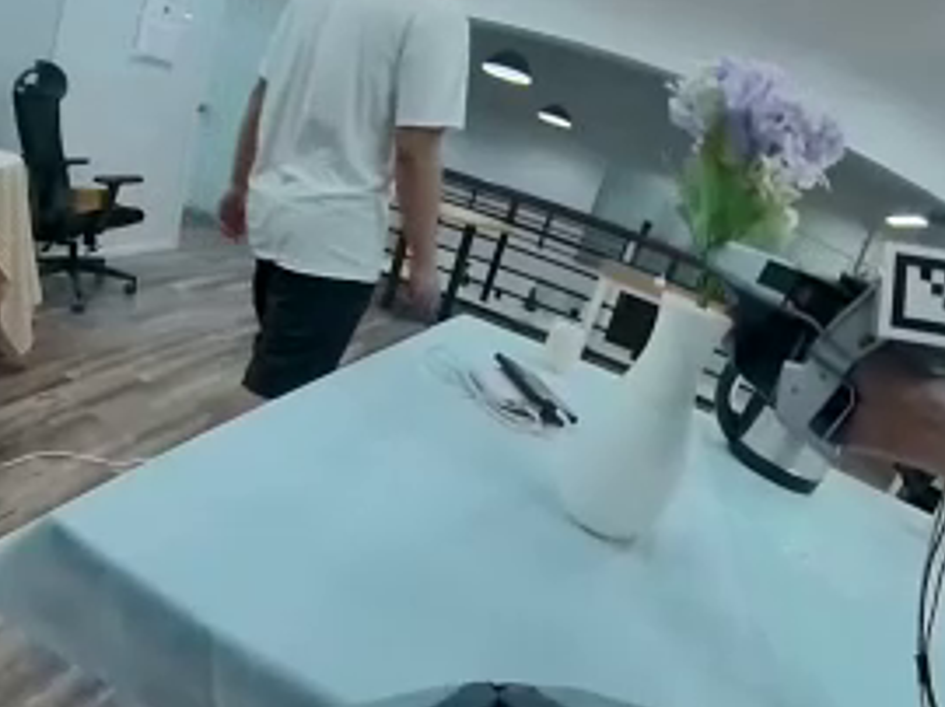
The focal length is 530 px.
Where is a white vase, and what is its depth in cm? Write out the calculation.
Pixel: (631, 439)
Edges: (589, 530), (688, 298)
Span in pixels = sqrt((688 - 589)^2 + (530 - 298)^2) = 252 px
True span: about 20.0 cm
Distance = focal length * true span / span in pixels = 530 * 20.0 / 252 = 42.1 cm
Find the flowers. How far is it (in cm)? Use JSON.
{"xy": [750, 145], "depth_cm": 33.5}
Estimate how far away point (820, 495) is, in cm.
73.5
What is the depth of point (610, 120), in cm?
407.7
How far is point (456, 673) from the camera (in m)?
0.269
